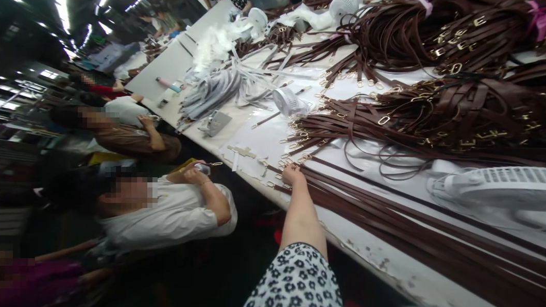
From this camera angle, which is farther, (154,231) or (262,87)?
(262,87)

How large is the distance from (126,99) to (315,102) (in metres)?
2.892

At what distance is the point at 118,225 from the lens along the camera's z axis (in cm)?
67.4

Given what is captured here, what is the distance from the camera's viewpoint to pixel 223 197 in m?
0.808

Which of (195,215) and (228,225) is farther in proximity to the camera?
(228,225)

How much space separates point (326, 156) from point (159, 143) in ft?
4.606

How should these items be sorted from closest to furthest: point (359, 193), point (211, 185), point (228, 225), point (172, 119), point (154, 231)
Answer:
1. point (359, 193)
2. point (154, 231)
3. point (211, 185)
4. point (228, 225)
5. point (172, 119)

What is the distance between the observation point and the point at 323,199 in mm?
584

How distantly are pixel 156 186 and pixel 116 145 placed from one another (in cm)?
97.1

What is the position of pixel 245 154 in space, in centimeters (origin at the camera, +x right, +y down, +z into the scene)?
(-14.6, 0.6, 93.1)

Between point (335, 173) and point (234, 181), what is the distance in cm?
89.4

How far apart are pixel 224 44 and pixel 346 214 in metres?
2.108

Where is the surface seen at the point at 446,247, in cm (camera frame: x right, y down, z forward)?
(44.1, 32.0, 37.2)

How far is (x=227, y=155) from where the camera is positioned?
3.279ft

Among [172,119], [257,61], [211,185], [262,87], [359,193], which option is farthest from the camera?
[172,119]

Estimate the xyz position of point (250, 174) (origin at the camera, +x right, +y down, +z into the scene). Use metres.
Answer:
(-0.102, 0.138, 0.834)

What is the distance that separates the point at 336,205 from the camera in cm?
55.3

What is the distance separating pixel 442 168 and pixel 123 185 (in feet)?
3.793

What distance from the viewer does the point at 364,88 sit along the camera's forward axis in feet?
2.276

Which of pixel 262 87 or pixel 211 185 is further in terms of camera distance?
pixel 262 87

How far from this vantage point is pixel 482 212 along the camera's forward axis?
35.9cm

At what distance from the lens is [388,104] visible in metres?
0.579

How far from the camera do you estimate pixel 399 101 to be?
0.547 m
